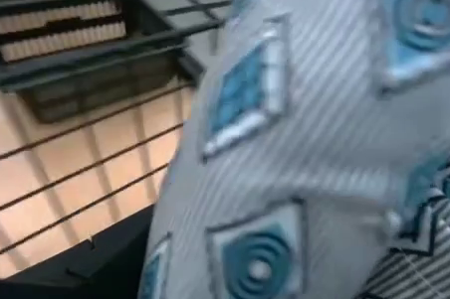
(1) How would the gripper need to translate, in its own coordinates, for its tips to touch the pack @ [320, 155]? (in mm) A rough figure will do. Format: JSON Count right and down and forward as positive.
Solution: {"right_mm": 2, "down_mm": -38, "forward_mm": -48}
